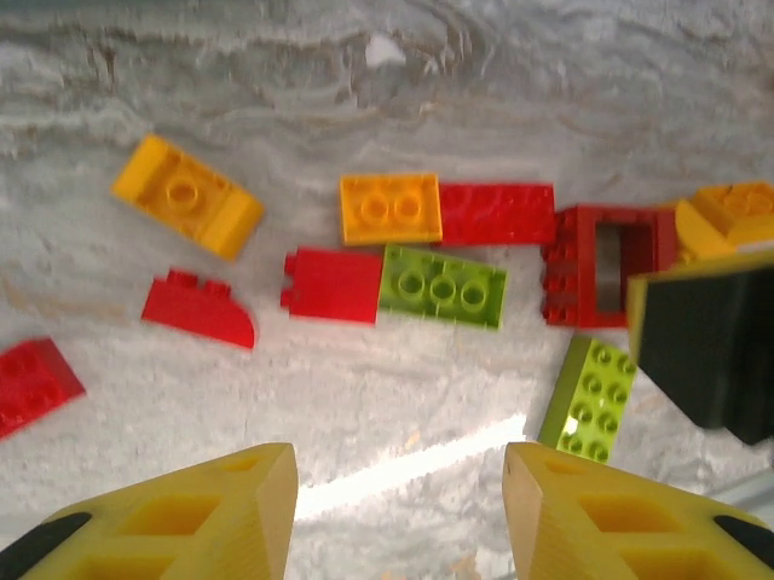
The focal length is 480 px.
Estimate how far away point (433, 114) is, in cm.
25.5
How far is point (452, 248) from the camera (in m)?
0.254
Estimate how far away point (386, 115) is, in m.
0.250
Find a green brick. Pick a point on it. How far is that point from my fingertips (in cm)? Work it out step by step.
Where the fingertips would meet: pixel (399, 469), depth ≈ 9.3 cm
Green brick: pixel (593, 392), depth ≈ 24.7 cm
Ahead = object depth − fingertip depth = 24.7 − 9.3 = 15.4 cm
Right of the fingertips ≈ 10.3 cm
Down from the fingertips ≈ 1.8 cm
Straight-line distance = √(ahead² + right² + down²) = √(15.4² + 10.3² + 1.8²) = 18.6 cm
